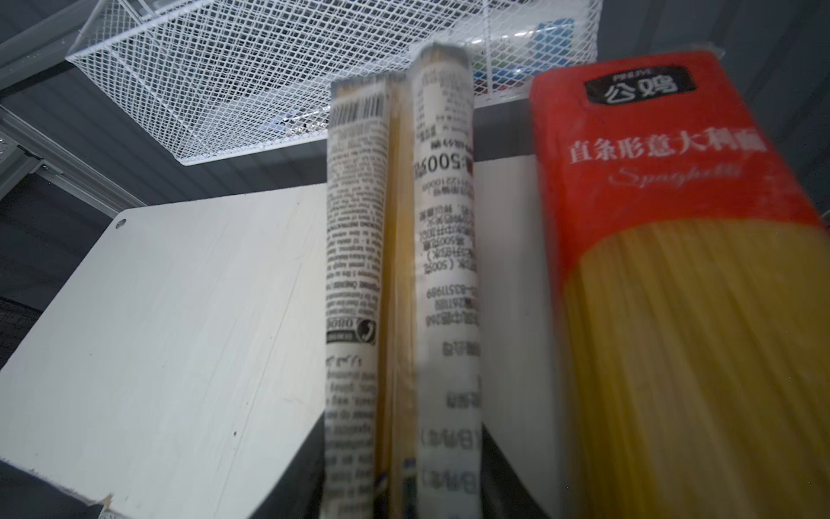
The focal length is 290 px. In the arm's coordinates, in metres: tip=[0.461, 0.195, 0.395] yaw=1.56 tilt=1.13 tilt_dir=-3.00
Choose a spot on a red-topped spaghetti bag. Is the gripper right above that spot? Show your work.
Red-topped spaghetti bag: pixel (673, 269)
Where the gripper would land: (396, 418)
Offset right in the picture ≈ 0.092 m
Offset up in the picture ≈ 0.034 m
Picture right, in the arm's axes = (cos(yaw), sin(yaw)) = (cos(1.56), sin(1.56)) = (0.011, 1.000)
Picture up, in the arm's axes = (-sin(yaw), cos(yaw)) = (-1.000, 0.011)
Move = offset right * picture right + offset up * picture up = 0.092 * (0.011, 1.000) + 0.034 * (-1.000, 0.011) = (-0.033, 0.092) m
Goal = tip + move = (0.461, 0.195) + (-0.033, 0.092) = (0.428, 0.287) m
Length of the move = sqrt((-0.033)^2 + 0.092^2) = 0.098 m
Lined up (within 0.02 m)? 0.098 >= 0.02, so no
